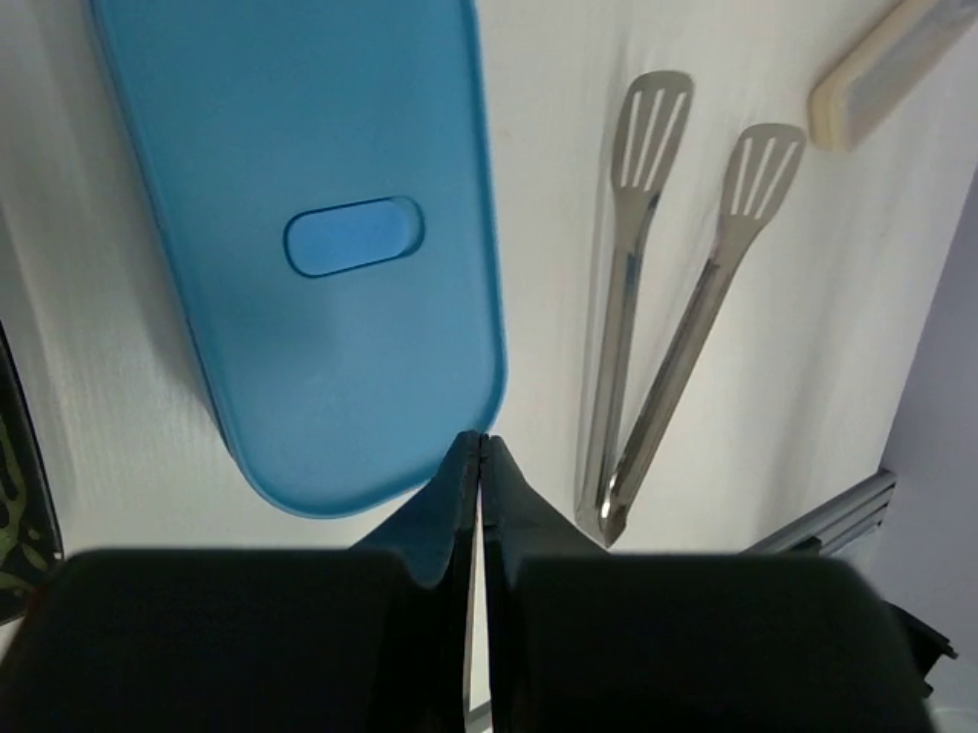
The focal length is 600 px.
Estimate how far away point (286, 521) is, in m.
0.26
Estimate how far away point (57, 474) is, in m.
0.20
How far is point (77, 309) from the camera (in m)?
0.19
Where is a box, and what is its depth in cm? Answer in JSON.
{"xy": [306, 229], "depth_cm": 17.5}
